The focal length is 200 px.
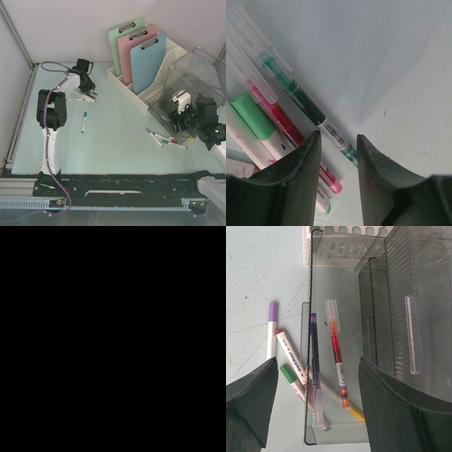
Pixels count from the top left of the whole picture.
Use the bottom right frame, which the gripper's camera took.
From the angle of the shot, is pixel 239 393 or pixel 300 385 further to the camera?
pixel 300 385

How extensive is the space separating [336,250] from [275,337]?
0.16 meters

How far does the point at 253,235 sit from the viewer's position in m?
0.32

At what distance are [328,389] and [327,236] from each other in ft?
0.70

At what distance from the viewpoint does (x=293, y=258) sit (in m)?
0.33

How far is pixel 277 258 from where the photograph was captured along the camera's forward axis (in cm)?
32.2

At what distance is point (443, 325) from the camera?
11.72 inches

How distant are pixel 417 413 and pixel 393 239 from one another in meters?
0.21

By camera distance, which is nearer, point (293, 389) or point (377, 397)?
point (377, 397)

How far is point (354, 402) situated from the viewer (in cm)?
33.0

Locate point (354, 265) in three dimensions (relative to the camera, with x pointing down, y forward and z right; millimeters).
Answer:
(-119, 333, 24)

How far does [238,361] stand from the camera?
0.30m

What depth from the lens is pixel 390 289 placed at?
0.23 meters

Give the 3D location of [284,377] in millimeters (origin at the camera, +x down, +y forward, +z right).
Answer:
(61, 310, -85)

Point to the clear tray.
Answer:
[340, 282]

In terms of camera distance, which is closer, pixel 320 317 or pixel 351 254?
pixel 351 254

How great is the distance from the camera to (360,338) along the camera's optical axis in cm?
34.1

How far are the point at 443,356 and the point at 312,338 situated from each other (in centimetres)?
18.6
